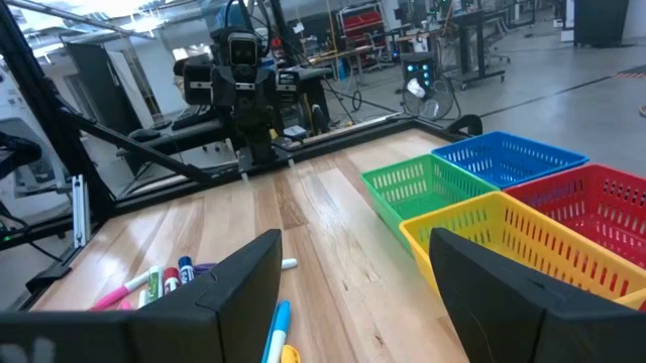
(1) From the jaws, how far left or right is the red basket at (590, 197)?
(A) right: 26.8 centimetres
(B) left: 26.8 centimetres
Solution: (A) right: 26.8 centimetres
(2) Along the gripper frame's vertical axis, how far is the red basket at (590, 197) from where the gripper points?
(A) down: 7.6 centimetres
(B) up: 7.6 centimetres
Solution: (A) down: 7.6 centimetres
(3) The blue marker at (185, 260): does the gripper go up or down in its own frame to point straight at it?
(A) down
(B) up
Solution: (A) down
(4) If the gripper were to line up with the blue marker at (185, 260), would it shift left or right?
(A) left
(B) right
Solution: (A) left
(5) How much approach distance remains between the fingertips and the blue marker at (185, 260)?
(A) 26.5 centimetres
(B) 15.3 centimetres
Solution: (A) 26.5 centimetres
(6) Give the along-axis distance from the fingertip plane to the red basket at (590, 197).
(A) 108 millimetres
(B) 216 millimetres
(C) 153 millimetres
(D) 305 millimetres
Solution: (B) 216 millimetres
